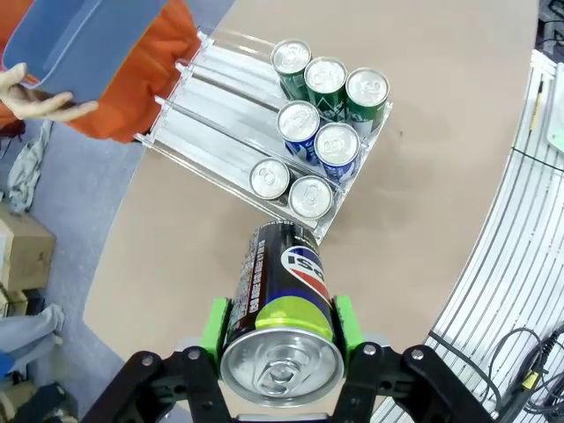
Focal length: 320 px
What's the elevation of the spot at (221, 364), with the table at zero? 389 millimetres
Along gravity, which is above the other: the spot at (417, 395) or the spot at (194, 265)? The spot at (417, 395)
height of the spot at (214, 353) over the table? 388 millimetres
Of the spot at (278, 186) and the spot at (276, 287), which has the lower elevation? The spot at (278, 186)
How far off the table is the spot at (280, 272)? 356 millimetres
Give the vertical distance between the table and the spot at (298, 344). 385 millimetres
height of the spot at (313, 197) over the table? 126 millimetres
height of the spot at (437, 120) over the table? 0 millimetres
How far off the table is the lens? 492 millimetres
